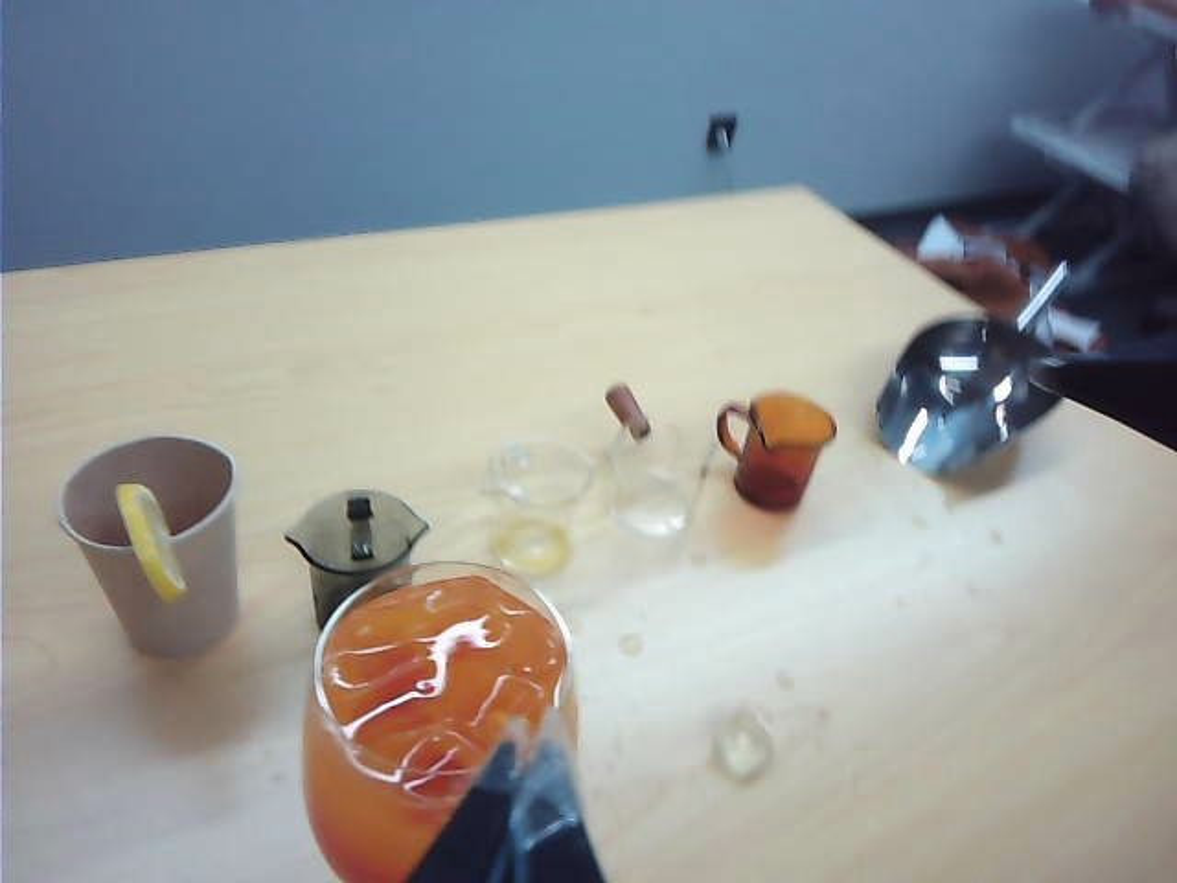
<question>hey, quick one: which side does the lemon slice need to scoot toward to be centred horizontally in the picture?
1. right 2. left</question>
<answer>1. right</answer>
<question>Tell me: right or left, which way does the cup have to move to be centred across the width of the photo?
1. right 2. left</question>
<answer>1. right</answer>
